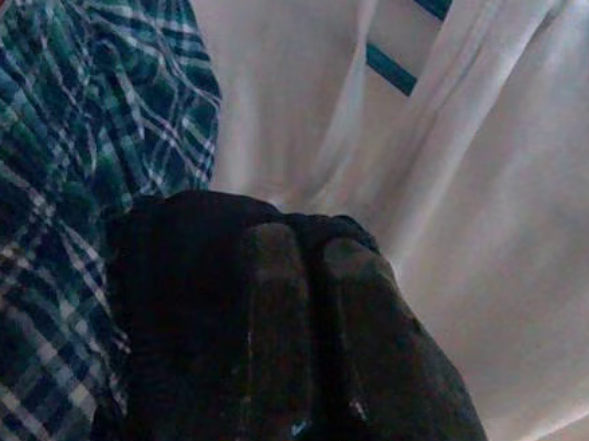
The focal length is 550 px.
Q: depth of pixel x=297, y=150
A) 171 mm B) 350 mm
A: B
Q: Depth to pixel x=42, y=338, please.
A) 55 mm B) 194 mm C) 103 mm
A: C
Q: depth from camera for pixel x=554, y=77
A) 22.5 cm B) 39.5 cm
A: A
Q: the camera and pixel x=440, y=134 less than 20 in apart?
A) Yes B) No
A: A
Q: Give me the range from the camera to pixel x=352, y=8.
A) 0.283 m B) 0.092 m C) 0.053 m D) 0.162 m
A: A
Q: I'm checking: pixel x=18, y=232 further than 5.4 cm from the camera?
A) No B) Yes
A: B
